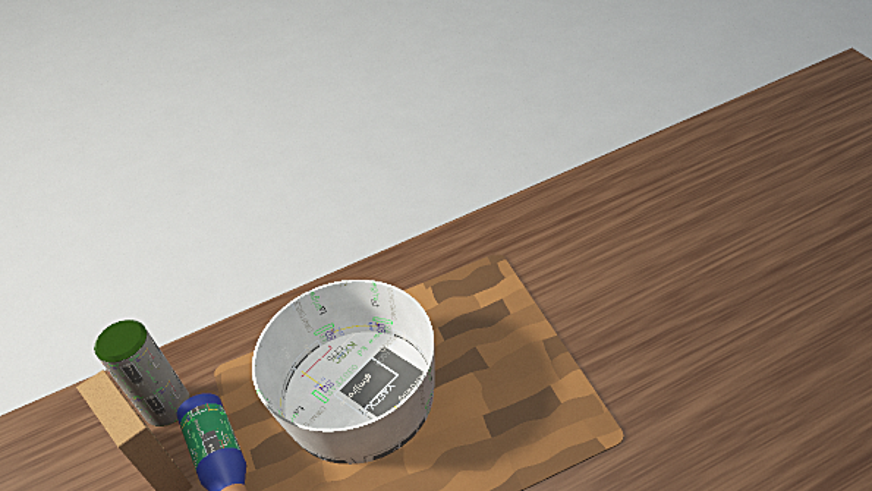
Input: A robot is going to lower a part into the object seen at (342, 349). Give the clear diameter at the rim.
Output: 18.4 cm.
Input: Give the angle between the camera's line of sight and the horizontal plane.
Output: 47°.
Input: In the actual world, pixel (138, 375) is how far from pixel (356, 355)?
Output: 23.2 cm.
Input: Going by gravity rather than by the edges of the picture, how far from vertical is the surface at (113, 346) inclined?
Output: 90°.
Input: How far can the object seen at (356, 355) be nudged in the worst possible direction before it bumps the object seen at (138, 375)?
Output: 9.9 cm.
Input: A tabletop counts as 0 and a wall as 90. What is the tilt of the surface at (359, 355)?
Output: 0°.
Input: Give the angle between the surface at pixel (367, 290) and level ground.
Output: 84°.
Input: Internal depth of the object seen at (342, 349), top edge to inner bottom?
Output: 8.0 cm.
